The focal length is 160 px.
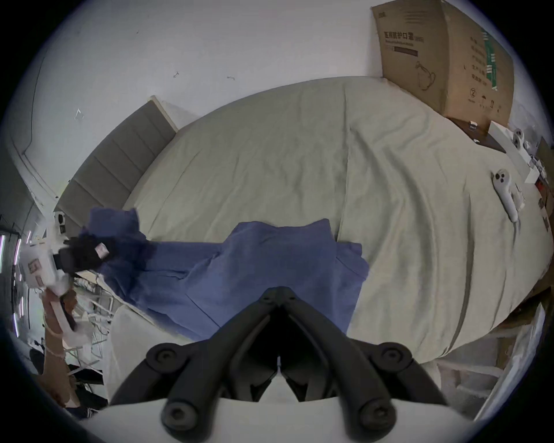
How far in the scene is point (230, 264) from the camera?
21.9 centimetres

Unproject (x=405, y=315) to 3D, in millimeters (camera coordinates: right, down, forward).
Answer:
(150, 109, 131)

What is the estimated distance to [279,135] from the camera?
398 mm

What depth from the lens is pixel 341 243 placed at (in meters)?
0.191

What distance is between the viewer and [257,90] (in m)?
0.809

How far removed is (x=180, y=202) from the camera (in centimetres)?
38.3

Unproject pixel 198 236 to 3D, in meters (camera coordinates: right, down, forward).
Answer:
(-0.152, 0.029, 0.293)

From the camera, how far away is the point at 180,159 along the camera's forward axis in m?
0.560

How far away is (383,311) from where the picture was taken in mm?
145

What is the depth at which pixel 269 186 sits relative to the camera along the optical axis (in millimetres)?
304

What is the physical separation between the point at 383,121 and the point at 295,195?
1.105 feet

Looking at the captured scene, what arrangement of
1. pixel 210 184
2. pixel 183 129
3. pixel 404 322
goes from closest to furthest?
pixel 404 322, pixel 210 184, pixel 183 129

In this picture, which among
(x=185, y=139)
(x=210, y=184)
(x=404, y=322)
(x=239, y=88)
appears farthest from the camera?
(x=239, y=88)

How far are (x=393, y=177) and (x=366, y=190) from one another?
0.206 feet

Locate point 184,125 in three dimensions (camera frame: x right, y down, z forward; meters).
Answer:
(-0.721, -0.749, 1.004)

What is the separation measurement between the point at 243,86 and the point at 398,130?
0.942 metres

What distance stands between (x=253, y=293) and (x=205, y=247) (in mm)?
121

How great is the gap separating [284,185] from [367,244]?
0.567ft

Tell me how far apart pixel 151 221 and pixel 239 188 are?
1.019 feet

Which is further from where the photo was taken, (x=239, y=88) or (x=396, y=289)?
(x=239, y=88)

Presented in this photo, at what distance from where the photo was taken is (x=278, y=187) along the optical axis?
11.62 inches

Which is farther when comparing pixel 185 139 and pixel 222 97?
pixel 222 97

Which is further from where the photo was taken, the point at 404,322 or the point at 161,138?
the point at 161,138
